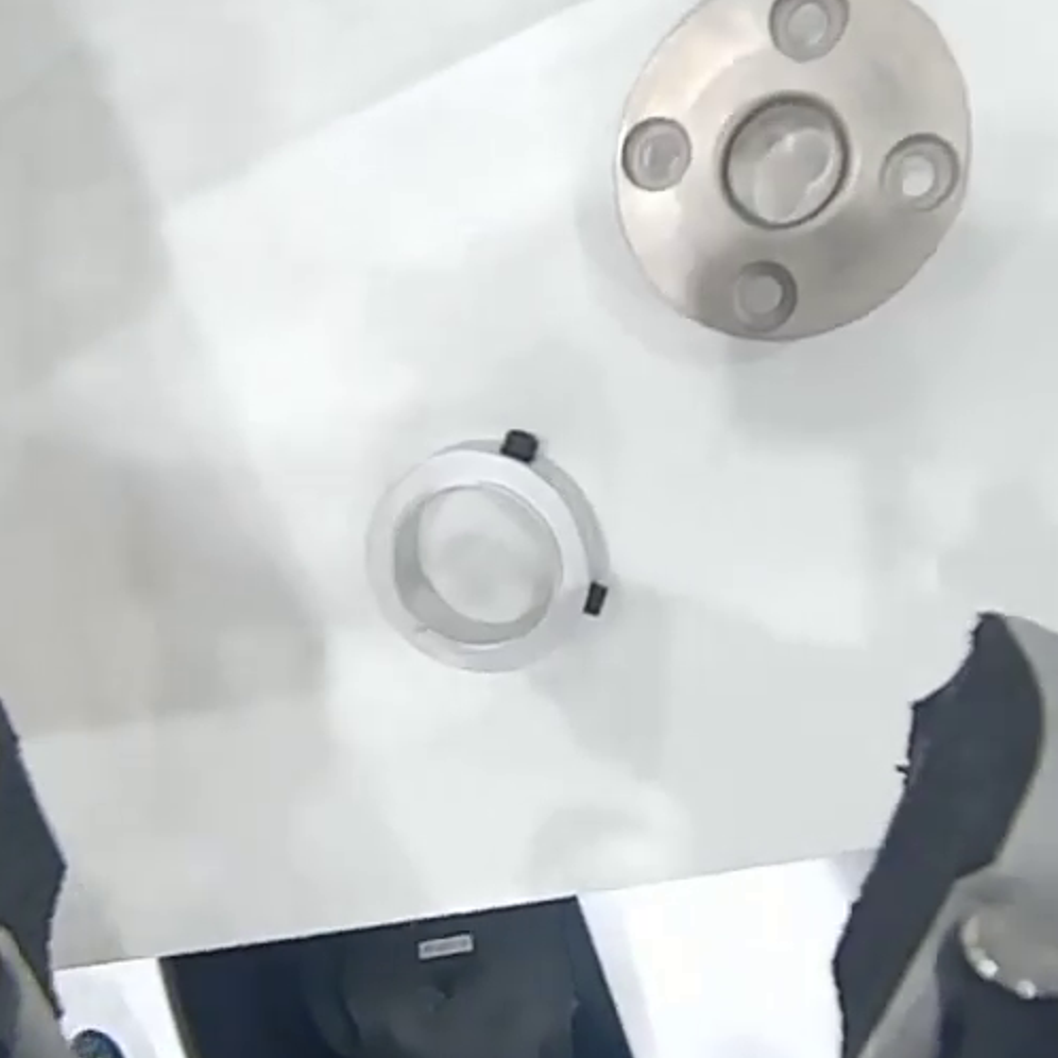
The metal flange disc width in centimetres? Answer in a sentence.
A grasp on the metal flange disc requires a jaw opening of about 5.7 centimeters.
In this picture, how far from the camera is the metal flange disc in centimetres? Answer in a sentence.
Looking through the camera, the metal flange disc is about 16.3 centimeters away.
